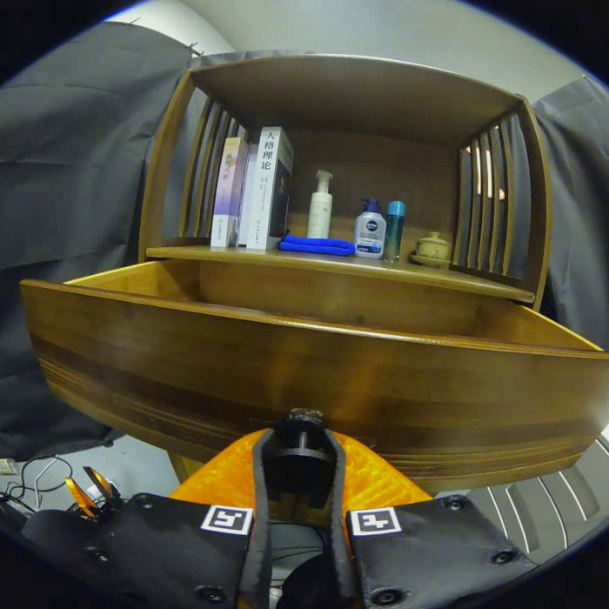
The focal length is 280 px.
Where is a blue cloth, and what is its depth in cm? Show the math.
Location: (310, 245)
Opposite edges: (280, 242), (354, 248)
Size in the image = sqrt((354 - 280)^2 + (248 - 242)^2) = 74 px
Actual size ≈ 10.2 cm
Distance from the camera = focal length * actual size / size in the image = 280 * 10.2 / 74 = 38.6 cm
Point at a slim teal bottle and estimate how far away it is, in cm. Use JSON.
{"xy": [394, 245], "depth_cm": 41.1}
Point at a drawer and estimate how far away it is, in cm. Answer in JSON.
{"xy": [190, 345], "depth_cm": 13.5}
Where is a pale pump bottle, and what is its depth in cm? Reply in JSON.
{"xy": [321, 197], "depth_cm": 39.8}
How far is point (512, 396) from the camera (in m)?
0.122
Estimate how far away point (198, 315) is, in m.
0.128
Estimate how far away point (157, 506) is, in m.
0.062
